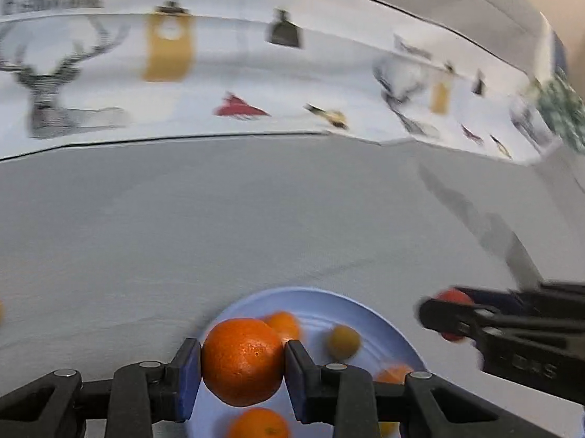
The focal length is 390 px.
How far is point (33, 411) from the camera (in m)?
0.078
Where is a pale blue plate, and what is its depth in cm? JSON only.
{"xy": [381, 331], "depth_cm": 31.0}
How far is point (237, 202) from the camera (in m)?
0.392
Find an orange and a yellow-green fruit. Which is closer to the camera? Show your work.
Orange: pixel (243, 360), depth ~ 14.0 cm
Yellow-green fruit: pixel (343, 342), depth ~ 29.1 cm
Comparison: 14.0 < 29.1
Answer: orange
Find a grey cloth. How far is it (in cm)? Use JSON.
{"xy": [151, 229], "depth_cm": 33.6}
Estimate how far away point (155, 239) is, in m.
0.330
